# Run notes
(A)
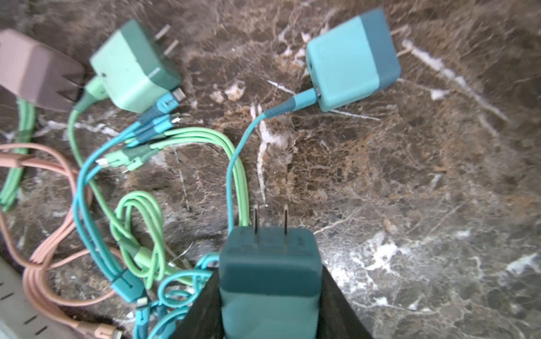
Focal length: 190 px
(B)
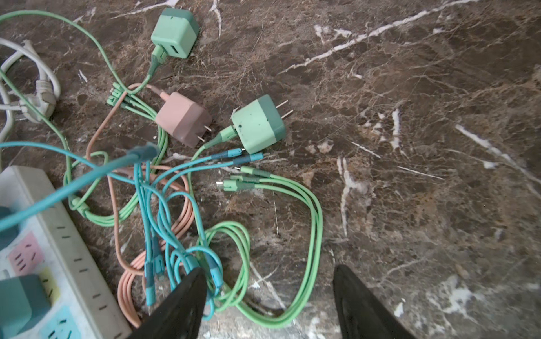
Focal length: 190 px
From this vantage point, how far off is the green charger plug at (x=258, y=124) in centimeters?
18
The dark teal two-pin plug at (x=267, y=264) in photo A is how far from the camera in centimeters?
7
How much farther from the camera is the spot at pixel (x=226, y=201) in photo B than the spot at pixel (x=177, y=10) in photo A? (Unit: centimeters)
5
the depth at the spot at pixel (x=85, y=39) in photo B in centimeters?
28
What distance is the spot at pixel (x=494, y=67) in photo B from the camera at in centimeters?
19
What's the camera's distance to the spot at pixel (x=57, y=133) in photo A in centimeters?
17
